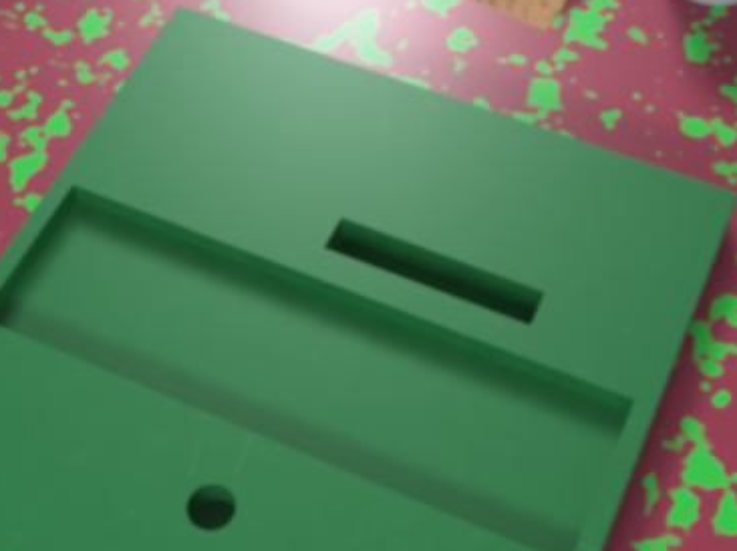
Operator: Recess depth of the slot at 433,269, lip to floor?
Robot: 0.4 inches
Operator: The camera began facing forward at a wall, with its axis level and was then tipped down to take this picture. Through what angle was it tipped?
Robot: 58 degrees
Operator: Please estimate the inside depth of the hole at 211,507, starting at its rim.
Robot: 0.3 inches
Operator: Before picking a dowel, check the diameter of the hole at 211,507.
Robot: 0.4 inches
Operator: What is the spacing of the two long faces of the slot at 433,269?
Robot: 0.4 inches
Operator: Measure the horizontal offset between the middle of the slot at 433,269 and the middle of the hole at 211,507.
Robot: 3.0 inches
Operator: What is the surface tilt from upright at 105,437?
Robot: 90 degrees
